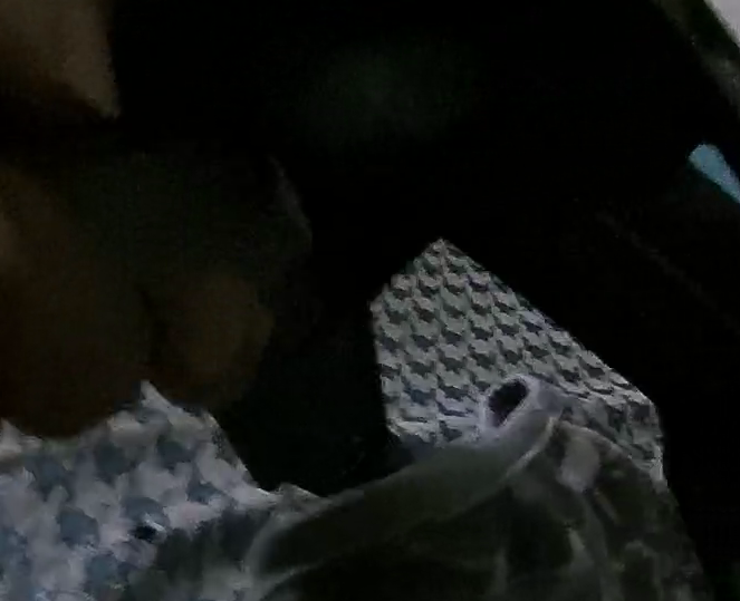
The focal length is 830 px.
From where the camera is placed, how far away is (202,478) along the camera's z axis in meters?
0.266

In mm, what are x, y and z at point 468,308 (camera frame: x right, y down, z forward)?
(58, 4, 497)

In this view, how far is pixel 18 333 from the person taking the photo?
0.229 ft

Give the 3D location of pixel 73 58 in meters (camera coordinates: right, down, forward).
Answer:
(-0.026, -0.022, 0.068)

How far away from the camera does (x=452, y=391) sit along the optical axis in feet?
1.279

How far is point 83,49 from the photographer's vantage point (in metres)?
0.069

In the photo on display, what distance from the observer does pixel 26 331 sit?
0.070 metres

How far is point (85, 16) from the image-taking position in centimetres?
7.1

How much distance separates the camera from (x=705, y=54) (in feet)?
0.292

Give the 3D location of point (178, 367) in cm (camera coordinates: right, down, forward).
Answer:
(-2.1, 0.7, 8.8)

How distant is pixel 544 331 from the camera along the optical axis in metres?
0.499

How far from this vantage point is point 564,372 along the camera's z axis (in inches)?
17.70
